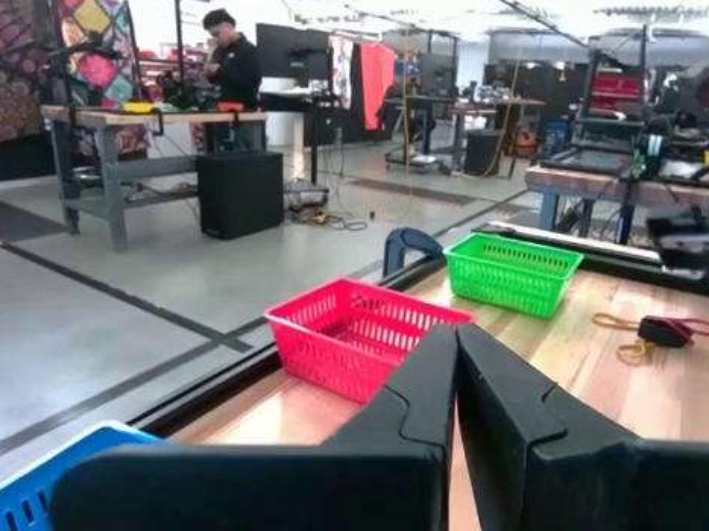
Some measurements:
Would the NumPy slice img[:, :img.shape[1] // 2] include the part of the blue basket near (x=31, y=492)? Answer in JSON. Answer: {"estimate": "yes"}
If the camera swivels sideways, in which direction, left or right, is the blue basket near (x=31, y=492) lost before it is ever centred? Answer in JSON. Answer: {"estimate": "right"}
